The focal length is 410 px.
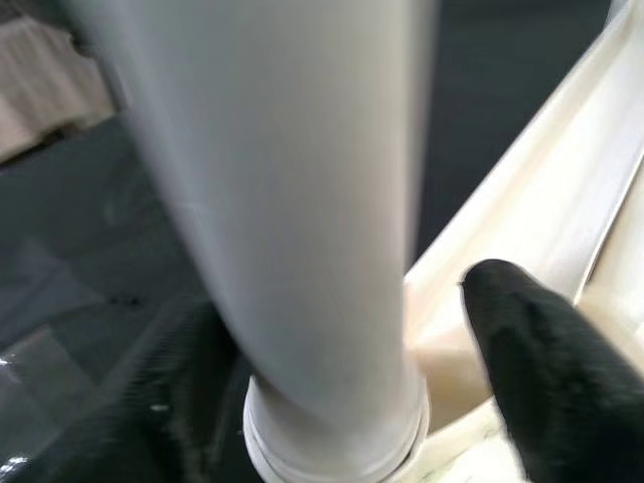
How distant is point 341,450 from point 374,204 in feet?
0.20

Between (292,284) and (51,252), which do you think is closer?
(292,284)

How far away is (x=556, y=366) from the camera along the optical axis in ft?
0.21

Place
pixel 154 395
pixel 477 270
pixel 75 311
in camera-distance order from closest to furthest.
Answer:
pixel 154 395 → pixel 477 270 → pixel 75 311

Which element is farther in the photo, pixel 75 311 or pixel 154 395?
pixel 75 311

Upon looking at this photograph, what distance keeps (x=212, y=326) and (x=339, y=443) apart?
0.04m

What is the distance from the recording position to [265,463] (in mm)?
99

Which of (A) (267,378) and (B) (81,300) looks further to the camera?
(B) (81,300)

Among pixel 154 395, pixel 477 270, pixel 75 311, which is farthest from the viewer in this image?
pixel 75 311

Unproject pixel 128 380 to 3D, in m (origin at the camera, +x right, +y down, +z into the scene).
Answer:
(-0.030, 0.022, 0.063)

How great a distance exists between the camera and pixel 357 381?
0.08 meters

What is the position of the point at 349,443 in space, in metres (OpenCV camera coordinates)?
(0.005, 0.046, 0.092)

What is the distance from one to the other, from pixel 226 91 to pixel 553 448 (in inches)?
2.83

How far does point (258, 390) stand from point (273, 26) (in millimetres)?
73

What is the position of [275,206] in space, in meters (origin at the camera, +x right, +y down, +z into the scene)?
(-0.007, -0.004, 0.059)

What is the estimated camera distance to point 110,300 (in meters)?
0.23

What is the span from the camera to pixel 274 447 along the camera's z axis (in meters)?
0.10

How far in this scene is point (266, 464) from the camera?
0.324 feet

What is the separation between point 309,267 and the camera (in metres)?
0.06

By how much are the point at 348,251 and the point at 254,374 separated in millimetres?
42

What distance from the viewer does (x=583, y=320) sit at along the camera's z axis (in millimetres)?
69

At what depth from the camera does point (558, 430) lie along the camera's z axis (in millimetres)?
62

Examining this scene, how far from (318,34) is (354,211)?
0.03m
